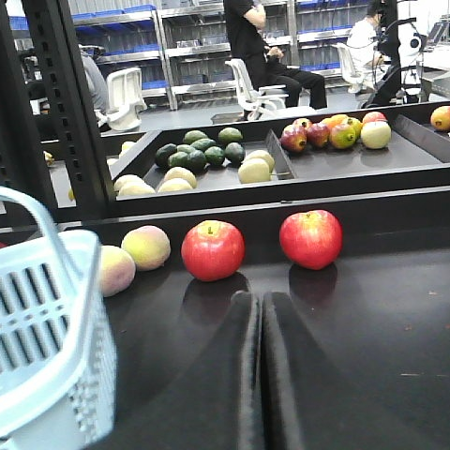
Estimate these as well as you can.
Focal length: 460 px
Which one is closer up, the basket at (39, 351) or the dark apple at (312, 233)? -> The basket.
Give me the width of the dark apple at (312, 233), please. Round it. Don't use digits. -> Four inches.
